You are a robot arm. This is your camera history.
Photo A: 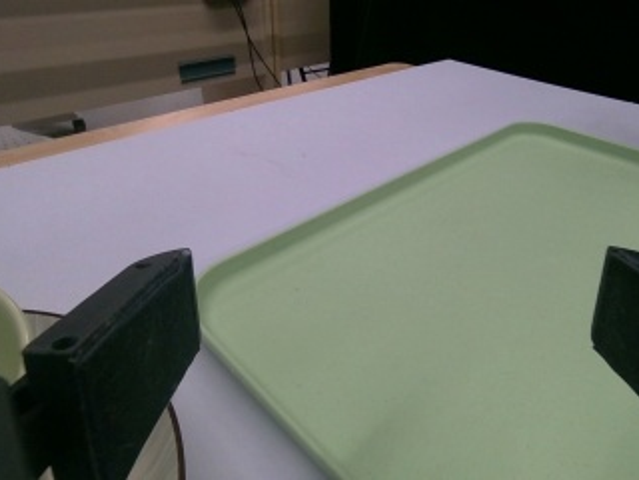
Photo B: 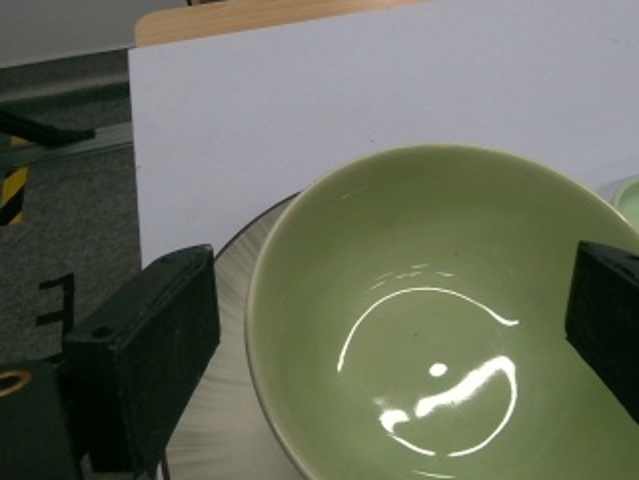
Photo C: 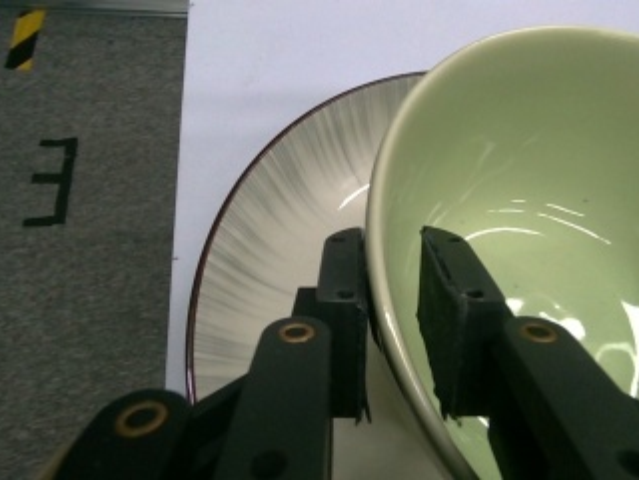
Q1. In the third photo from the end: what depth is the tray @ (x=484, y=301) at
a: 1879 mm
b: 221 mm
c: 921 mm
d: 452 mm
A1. b

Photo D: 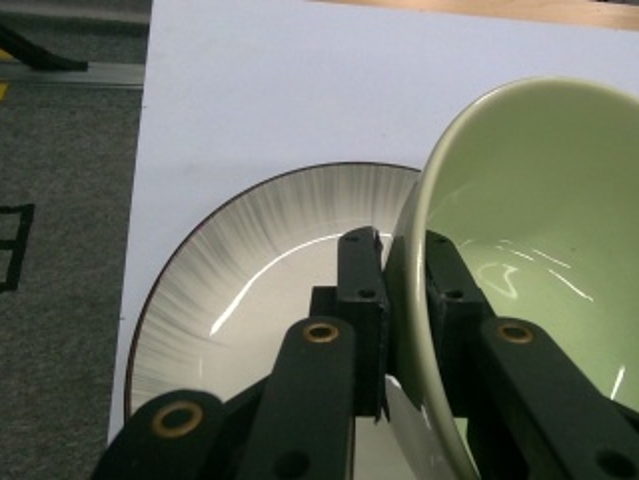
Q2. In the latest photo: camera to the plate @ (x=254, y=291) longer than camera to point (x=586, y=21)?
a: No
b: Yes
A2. a

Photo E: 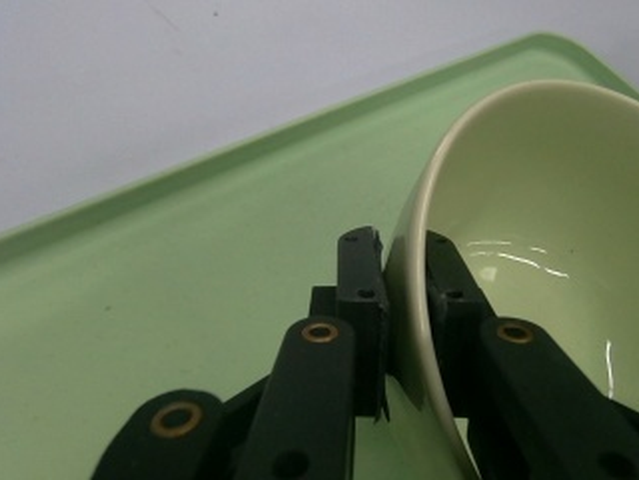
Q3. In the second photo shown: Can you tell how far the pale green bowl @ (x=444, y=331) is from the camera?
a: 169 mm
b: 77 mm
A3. a

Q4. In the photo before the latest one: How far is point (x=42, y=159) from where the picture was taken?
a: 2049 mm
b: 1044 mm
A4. b

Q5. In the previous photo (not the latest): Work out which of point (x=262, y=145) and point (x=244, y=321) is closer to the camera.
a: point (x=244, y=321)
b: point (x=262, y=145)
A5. a

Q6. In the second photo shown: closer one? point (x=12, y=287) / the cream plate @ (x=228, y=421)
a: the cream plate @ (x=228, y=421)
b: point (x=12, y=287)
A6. a

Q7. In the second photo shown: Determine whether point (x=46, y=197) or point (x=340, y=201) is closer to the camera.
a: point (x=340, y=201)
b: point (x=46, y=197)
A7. a

